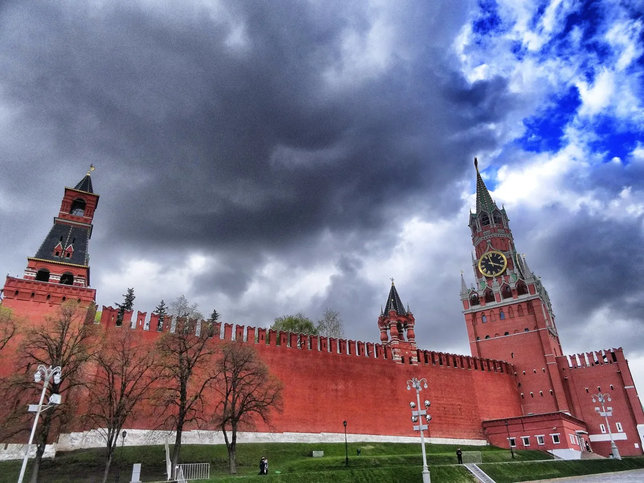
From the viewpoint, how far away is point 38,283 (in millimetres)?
27391

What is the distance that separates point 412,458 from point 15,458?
69.6 feet

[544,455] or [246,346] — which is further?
[544,455]

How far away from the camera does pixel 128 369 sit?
81.9 ft

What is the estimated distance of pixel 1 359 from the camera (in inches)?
939

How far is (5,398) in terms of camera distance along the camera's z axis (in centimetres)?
2116

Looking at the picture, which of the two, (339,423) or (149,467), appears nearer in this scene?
(149,467)

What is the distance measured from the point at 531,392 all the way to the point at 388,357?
18081 millimetres

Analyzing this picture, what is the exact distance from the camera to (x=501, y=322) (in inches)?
1992

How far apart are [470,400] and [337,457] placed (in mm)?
18470

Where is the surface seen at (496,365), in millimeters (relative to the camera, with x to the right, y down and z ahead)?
(17233, 12225, 45688)

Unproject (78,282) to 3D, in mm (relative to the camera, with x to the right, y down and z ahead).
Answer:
(-15358, 2552, 29203)

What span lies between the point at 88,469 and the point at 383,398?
69.0 ft

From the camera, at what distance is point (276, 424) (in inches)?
1156

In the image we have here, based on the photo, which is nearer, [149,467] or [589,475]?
[149,467]

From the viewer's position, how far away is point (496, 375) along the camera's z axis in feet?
147

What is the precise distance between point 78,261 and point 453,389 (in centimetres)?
3113

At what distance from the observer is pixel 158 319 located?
28.5 meters

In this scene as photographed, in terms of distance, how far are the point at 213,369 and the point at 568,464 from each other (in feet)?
75.1

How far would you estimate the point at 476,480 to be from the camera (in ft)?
76.4

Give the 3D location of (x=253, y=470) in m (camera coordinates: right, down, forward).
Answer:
(-3.47, 11.66, 23.58)

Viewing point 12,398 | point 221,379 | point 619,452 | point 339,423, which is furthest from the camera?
point 619,452

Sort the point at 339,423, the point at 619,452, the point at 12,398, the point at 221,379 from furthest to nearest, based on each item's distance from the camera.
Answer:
the point at 619,452 → the point at 339,423 → the point at 221,379 → the point at 12,398
